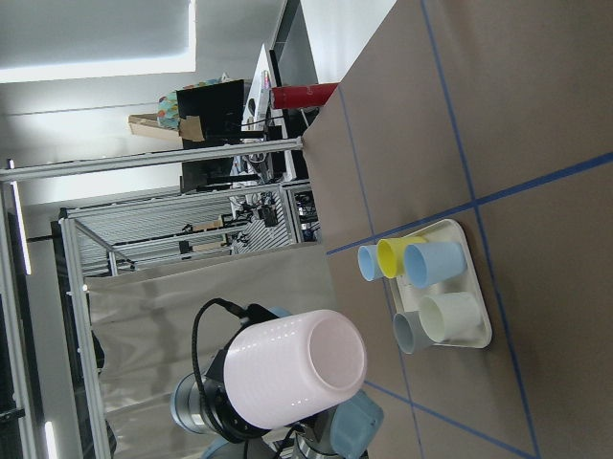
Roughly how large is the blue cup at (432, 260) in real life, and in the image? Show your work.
Actual size ~ 10.7 cm
Edges: (405, 270), (462, 251)
Size in pixels = sqrt((462 - 405)**2 + (270 - 251)**2) = 60 px
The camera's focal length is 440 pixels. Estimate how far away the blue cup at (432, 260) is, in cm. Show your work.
Distance from the camera = focal length * actual size / size in pixels = 440 * 10.7 / 60 = 78.5 cm
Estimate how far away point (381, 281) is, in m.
1.201
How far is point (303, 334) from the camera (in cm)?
33.6
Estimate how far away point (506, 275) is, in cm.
69.3
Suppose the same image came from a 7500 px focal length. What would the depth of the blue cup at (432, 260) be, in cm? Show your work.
Distance from the camera = focal length * actual size / size in pixels = 7500 * 10.7 / 60 = 1337.5 cm
